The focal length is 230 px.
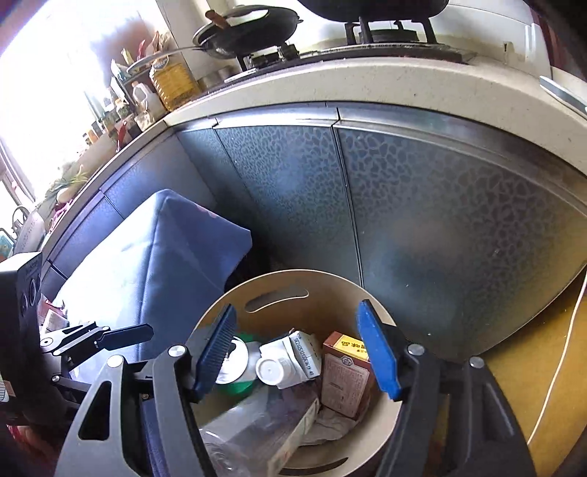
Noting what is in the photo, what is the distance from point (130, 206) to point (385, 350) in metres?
0.96

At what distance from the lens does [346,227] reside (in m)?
0.45

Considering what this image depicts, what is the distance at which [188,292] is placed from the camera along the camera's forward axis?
0.28 m

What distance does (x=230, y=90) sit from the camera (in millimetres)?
331

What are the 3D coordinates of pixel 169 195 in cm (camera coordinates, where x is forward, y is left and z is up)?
(36.8, 23.7, 10.3)

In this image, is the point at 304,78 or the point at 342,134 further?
the point at 342,134

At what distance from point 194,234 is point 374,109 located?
0.36 m

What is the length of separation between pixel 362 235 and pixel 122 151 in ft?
2.86

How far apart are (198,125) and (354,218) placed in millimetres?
524

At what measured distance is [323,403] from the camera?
8.46 inches

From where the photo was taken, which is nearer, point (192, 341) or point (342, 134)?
point (192, 341)

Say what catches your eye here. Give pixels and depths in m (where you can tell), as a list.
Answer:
- brown box (345, 374): 0.187 m
- tan round bin (340, 301)
- counter (367, 81): 0.176 m
- blue cloth (146, 253): 0.264 m
- yellow floor (524, 367)
- green can (238, 378): 0.161 m

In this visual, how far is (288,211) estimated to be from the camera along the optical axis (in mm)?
583

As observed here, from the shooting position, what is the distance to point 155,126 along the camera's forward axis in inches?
25.21

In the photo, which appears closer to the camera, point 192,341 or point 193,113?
point 192,341

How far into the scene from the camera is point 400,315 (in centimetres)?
56.3

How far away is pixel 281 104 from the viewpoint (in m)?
0.30

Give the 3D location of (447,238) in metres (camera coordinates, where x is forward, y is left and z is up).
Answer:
(0.271, -0.219, 0.018)
